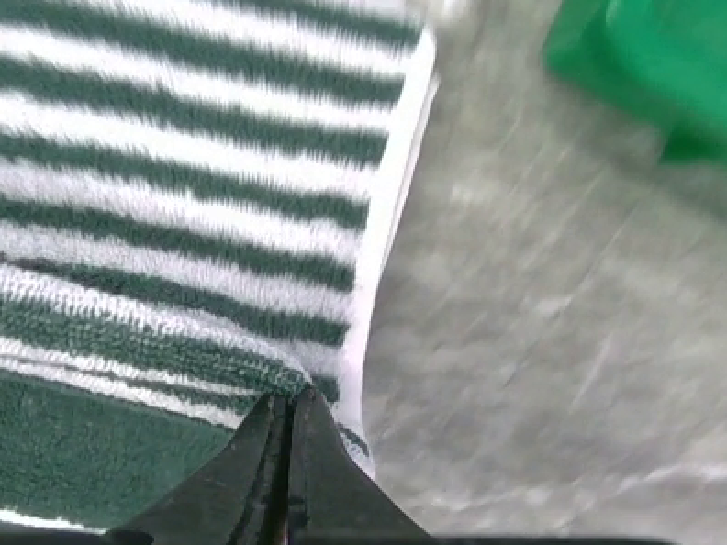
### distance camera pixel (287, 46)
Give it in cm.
21.1cm.

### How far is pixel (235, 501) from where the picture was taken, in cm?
It's roughly 8.6cm from the lens.

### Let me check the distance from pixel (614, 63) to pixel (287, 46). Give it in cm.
Estimated: 8.9cm.

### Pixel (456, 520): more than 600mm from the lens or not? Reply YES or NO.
NO

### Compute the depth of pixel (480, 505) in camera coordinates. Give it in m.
Maybe 0.244m.

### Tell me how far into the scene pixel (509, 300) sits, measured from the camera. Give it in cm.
Looks like 23.9cm.

